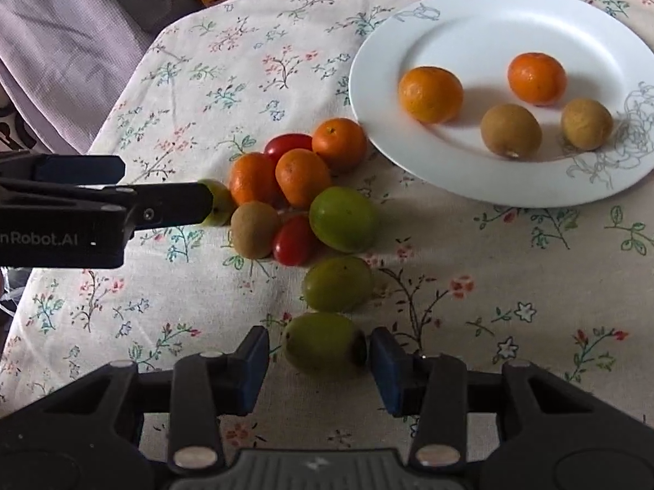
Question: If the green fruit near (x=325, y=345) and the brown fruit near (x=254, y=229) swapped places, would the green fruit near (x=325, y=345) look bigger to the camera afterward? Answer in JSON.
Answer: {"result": "no"}

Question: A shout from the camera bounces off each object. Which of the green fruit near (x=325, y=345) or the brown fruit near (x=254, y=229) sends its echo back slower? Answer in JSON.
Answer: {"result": "the brown fruit"}

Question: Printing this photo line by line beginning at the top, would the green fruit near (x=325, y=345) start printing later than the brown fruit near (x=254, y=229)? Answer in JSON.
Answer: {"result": "yes"}

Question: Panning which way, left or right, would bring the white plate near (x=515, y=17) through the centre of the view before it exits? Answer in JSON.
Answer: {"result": "right"}

